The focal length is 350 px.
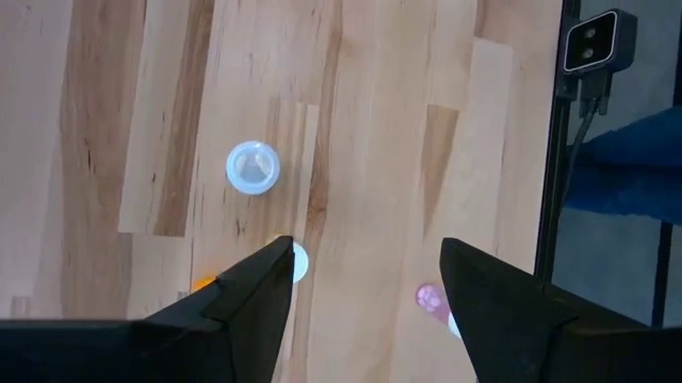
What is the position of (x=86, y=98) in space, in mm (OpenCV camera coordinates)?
(-173, -65, 230)

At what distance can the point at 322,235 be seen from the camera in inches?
10.76

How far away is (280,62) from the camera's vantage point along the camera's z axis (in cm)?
26.4

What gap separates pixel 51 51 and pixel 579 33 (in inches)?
16.43

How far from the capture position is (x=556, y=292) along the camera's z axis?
0.070 metres

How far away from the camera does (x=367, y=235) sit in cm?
28.3

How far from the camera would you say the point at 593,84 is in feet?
1.002

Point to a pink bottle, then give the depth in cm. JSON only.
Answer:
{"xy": [433, 298], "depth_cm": 29.9}

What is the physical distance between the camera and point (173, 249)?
24.5cm

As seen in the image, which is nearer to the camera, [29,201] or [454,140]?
[29,201]

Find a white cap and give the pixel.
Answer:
[301, 262]

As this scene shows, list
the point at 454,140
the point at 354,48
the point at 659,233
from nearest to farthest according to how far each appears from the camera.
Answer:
the point at 354,48 → the point at 454,140 → the point at 659,233

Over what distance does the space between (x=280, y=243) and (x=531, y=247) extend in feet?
0.993

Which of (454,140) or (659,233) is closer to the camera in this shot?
(454,140)

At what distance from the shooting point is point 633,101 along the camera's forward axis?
1.366 m

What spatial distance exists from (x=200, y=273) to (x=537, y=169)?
31.0cm

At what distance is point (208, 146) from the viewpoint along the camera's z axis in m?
0.251

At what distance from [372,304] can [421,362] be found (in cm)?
7.1

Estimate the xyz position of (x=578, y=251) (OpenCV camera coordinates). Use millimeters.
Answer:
(877, 214, 1276)
